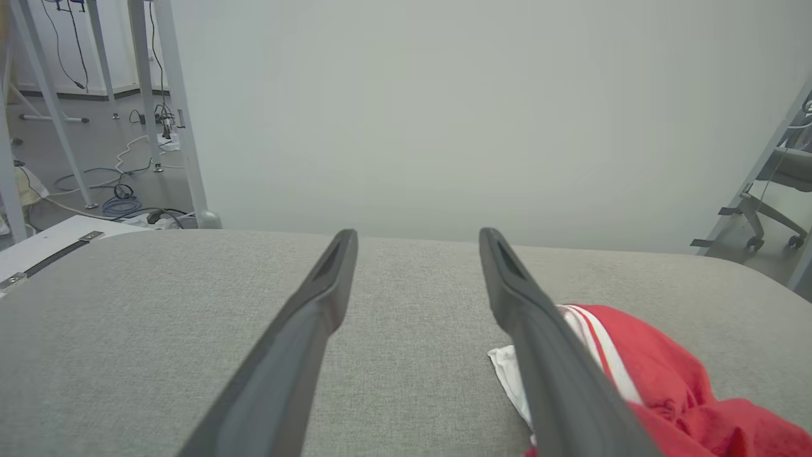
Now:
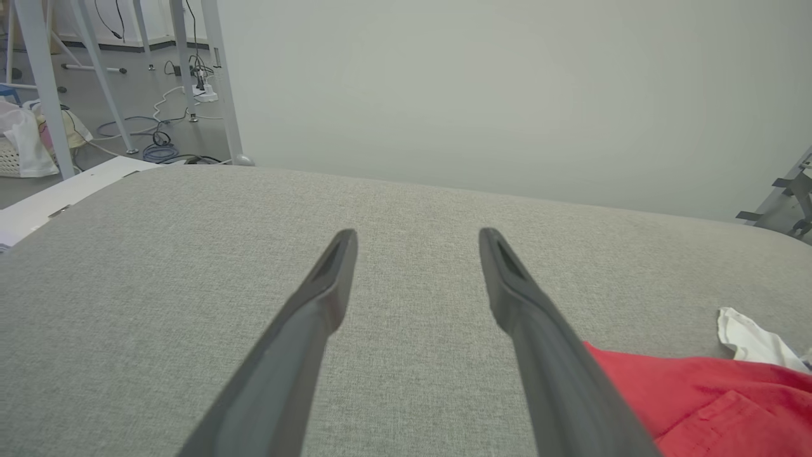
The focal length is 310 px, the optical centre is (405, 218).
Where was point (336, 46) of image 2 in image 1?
[301, 106]
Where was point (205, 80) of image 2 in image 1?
[172, 128]
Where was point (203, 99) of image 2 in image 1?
[169, 148]
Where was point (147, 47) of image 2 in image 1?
[111, 95]
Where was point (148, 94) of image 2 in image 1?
[110, 144]
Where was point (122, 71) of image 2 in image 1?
[83, 121]
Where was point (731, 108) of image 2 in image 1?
[669, 148]
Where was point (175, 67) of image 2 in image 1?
[140, 116]
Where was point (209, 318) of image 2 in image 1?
[166, 414]
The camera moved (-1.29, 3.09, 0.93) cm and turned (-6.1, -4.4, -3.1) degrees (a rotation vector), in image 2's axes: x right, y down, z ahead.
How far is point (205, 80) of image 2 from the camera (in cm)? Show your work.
Match in image 1: (172, 128)
Lens distortion: small
With the camera's turn undone = (172, 128) rotated by (6.1, 4.4, 3.1) degrees = (205, 85)
Disparity in y = 85 − 80 = 5 px, too small to triangulate
Depth by eye ≈ 171.0 cm
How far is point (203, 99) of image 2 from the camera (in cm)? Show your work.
Match in image 1: (169, 148)
Lens distortion: small
With the camera's turn undone = (169, 148) rotated by (6.1, 4.4, 3.1) degrees = (203, 105)
Disparity in y = 105 − 99 = 6 px, too small to triangulate
Depth by eye ≈ 157.8 cm
